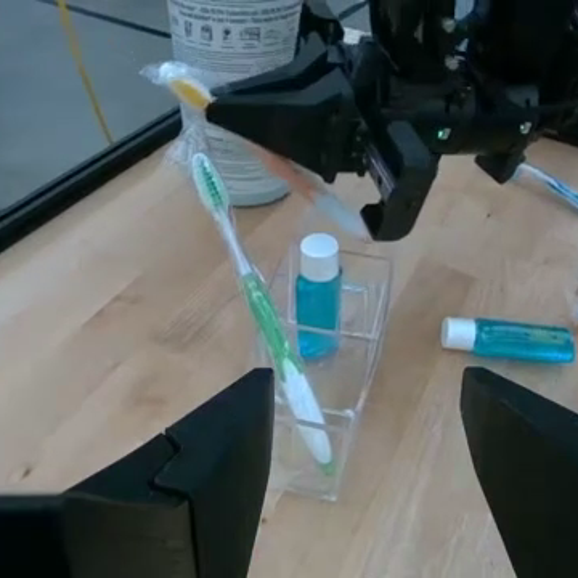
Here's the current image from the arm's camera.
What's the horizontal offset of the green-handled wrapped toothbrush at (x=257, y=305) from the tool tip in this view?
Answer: Left by 0.041m.
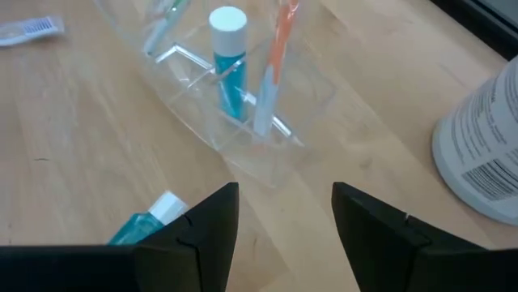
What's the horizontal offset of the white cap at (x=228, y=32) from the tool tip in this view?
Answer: Left by 0.029m.
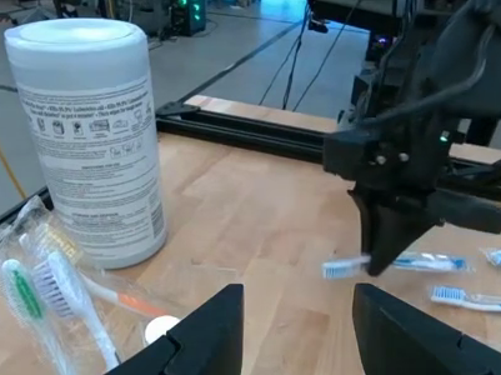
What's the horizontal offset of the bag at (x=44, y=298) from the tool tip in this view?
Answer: Left by 0.103m.
